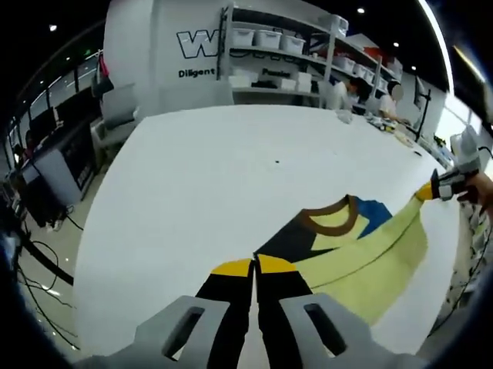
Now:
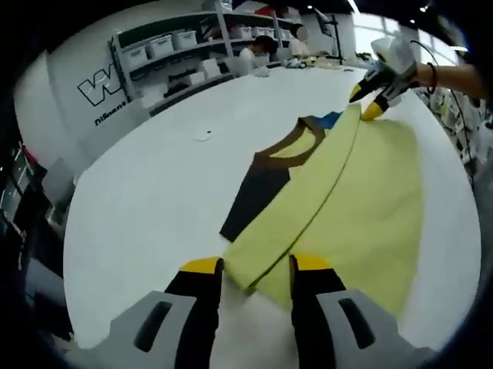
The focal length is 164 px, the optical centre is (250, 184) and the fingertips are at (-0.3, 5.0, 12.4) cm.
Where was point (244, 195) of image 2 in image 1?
[271, 245]
